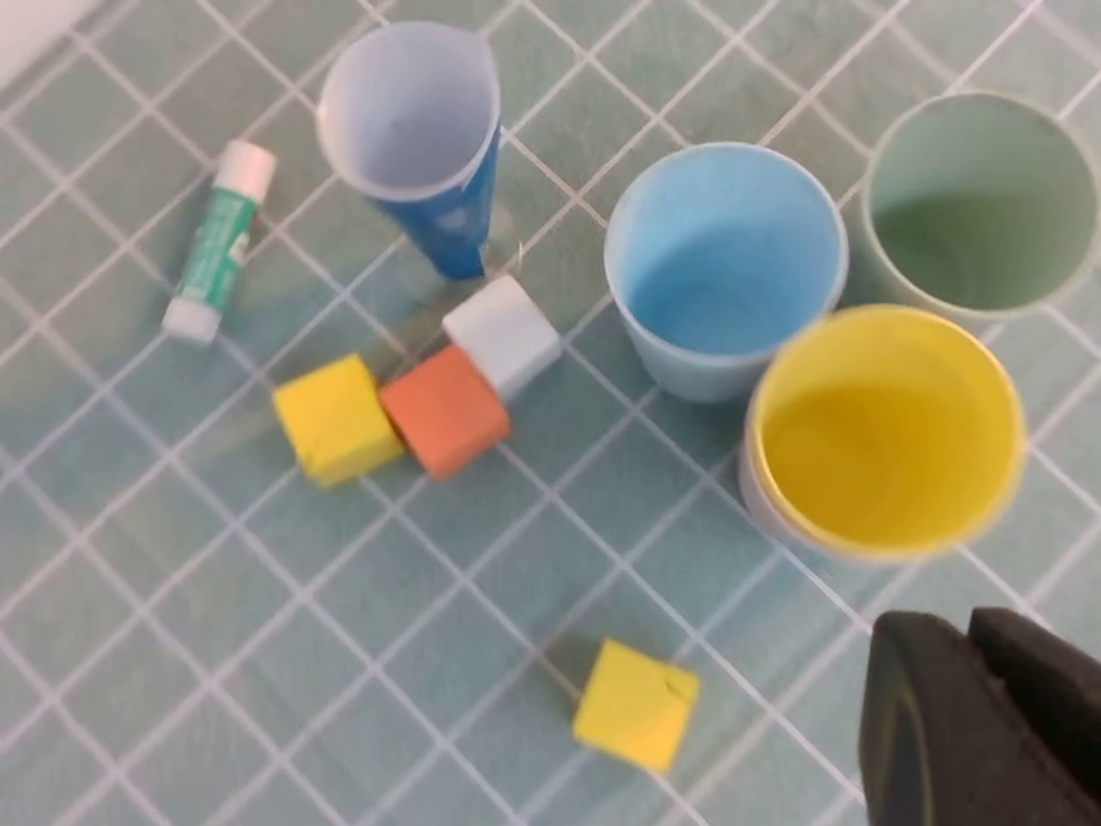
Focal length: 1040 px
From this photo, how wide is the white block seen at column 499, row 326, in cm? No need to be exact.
Approximately 4 cm
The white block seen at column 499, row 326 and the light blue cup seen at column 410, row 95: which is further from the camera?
The white block
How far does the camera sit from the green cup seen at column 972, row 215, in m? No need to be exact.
Approximately 0.40 m
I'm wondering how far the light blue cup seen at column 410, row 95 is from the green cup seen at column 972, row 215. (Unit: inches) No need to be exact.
Approximately 9 in
